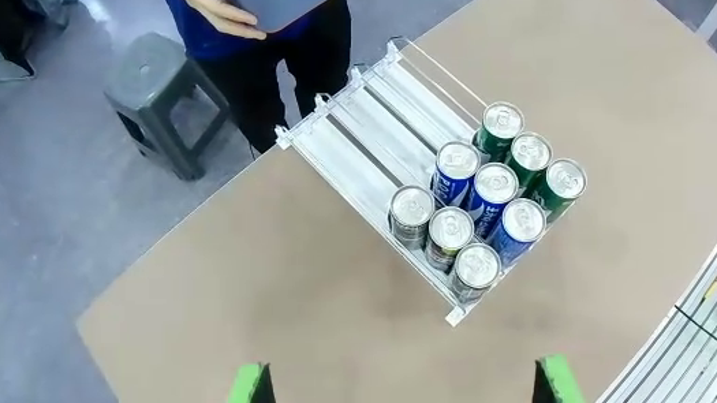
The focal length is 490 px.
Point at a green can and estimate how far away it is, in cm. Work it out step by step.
Location: (559, 190)
Edges: (545, 173), (572, 202)
Apparent size = sqrt((572 - 545)^2 + (202 - 173)^2) = 40 px
True size ≈ 4.7 cm
Depth = focal length * true size / apparent size = 490 * 4.7 / 40 = 57.6 cm
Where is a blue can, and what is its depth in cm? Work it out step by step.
Location: (455, 157)
Edges: (436, 171), (472, 177)
Apparent size = sqrt((472 - 436)^2 + (177 - 171)^2) = 36 px
True size ≈ 4.3 cm
Depth = focal length * true size / apparent size = 490 * 4.3 / 36 = 58.5 cm
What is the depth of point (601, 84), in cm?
77.7
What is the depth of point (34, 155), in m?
1.674
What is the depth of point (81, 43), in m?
1.871
